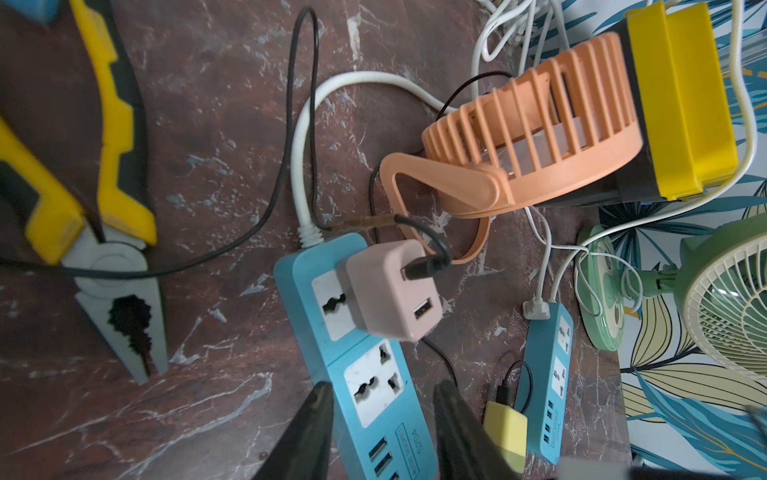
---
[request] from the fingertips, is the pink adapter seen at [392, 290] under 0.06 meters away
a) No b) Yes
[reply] b)
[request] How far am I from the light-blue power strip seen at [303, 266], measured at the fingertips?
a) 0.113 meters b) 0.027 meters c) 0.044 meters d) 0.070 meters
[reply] d)
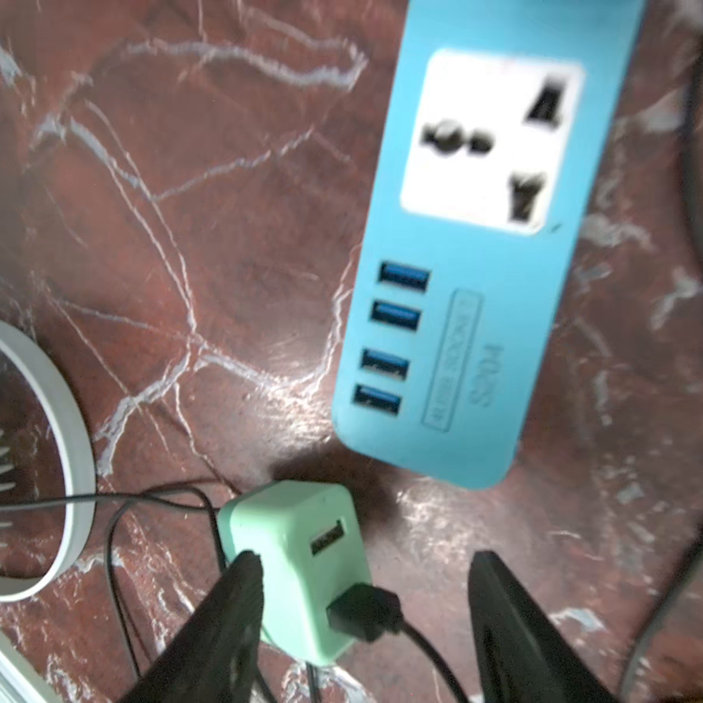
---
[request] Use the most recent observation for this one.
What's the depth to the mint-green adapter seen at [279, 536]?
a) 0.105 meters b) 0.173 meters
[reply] a)
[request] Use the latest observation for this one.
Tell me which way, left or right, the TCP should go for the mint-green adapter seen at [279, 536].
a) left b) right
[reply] a)
